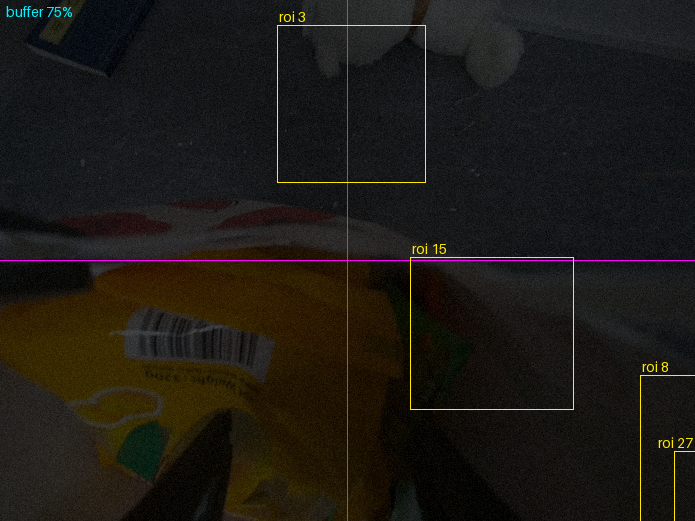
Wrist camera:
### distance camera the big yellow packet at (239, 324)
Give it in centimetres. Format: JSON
{"value_cm": 9.0}

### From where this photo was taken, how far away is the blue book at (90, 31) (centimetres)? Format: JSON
{"value_cm": 38.4}

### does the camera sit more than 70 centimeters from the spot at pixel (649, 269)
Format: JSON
{"value": false}

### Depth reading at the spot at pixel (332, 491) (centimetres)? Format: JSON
{"value_cm": 10.8}

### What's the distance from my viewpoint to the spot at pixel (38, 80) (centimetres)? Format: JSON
{"value_cm": 37.7}

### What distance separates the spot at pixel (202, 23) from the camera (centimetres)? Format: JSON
{"value_cm": 40.4}

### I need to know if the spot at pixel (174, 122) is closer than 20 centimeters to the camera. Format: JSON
{"value": false}

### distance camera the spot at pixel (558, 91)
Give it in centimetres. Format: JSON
{"value_cm": 39.1}

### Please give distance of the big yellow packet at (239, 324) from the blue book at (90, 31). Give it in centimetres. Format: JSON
{"value_cm": 55.0}

